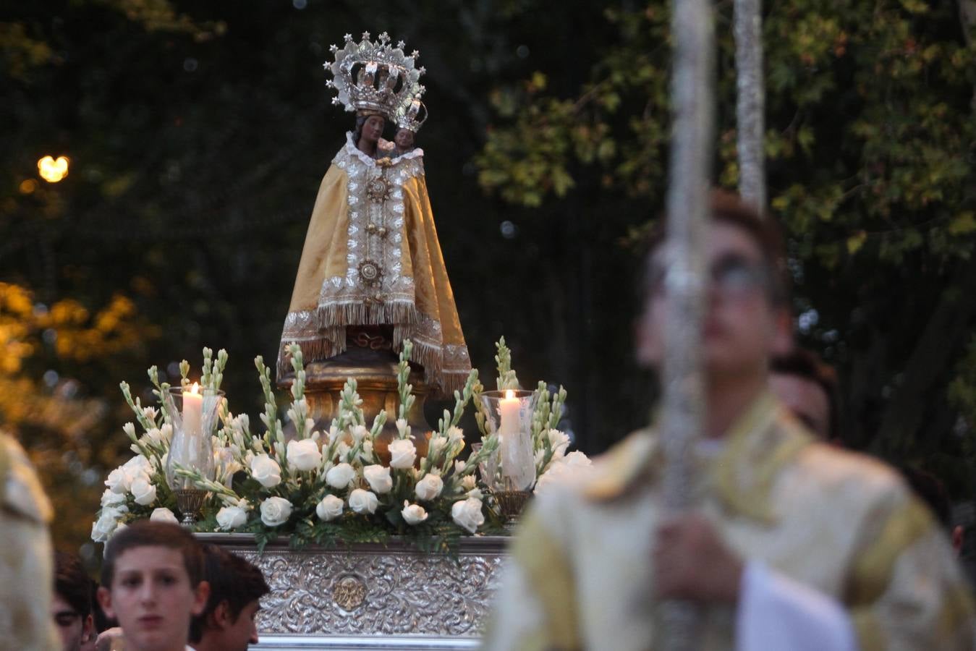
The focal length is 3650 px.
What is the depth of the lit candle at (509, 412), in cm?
1351.6
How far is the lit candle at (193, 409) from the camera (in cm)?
1354.7
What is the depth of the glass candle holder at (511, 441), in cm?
1346.9
